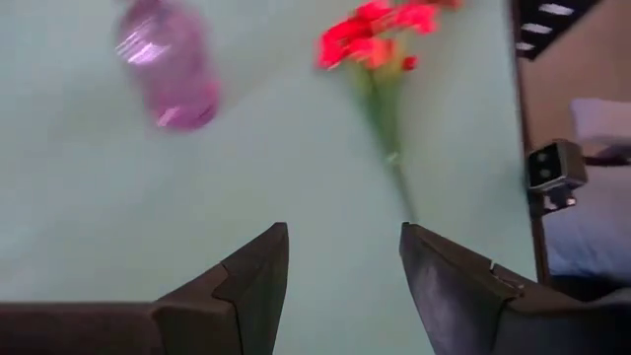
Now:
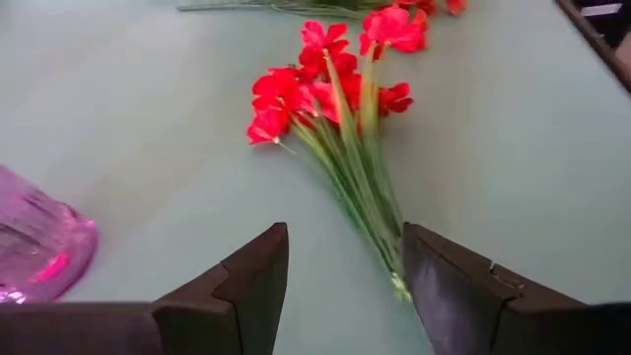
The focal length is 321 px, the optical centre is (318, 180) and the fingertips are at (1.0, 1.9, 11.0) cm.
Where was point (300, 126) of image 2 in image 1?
[351, 64]
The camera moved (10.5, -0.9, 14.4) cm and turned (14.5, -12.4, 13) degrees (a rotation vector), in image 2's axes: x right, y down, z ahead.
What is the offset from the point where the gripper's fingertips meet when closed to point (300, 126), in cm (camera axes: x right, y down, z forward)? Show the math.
In image 1: (351, 64)
Lens distortion: small
Without the rotation = (351, 64) rotated by (-14.5, 12.4, -13) degrees = (402, 135)
Disparity in x = 402 - 300 = 102 px
Pixels from centre = 402 - 318 = 84 px
Depth = (focal length · move right - pixels from centre · move ahead) / disparity = (321 · 10.5 - 84 · 14.4) / 102 = (3370.5 - 1209.6) / 102 = 2160.9 / 102 = 21.2 cm
Right of the camera = (x - centre x) · depth / focal length = (300 - 318) · 21.2 / 321 = -1.2 cm
Down from the camera = (y - centre y) · depth / focal length = (126 - 180) · 21.2 / 321 = -3.6 cm
From the fingertips = (right, down, depth) - fingertips = (-1.2, -3.6, 21.2) - (1.0, 1.9, 11.0) = (-2.2, -5.5, 10.2) cm
Between the fingers? no
